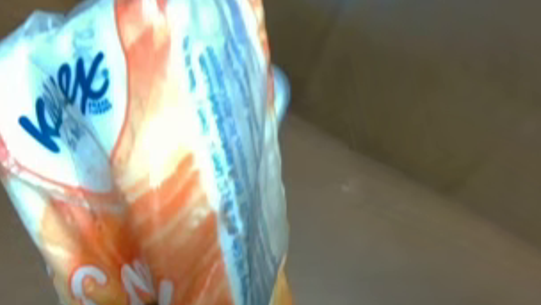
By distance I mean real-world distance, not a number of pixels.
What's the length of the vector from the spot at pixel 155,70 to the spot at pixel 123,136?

around 0.4 inches

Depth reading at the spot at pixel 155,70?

around 2.9 inches

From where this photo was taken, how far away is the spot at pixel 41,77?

around 3.2 inches

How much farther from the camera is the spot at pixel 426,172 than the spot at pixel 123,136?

around 16.3 inches

